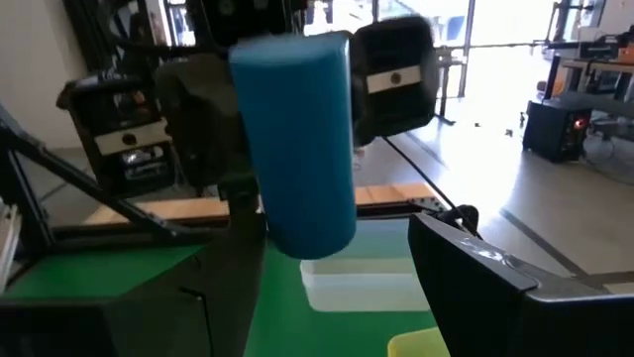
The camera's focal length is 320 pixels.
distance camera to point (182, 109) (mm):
136
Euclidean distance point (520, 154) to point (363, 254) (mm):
3385
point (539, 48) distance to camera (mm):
3490
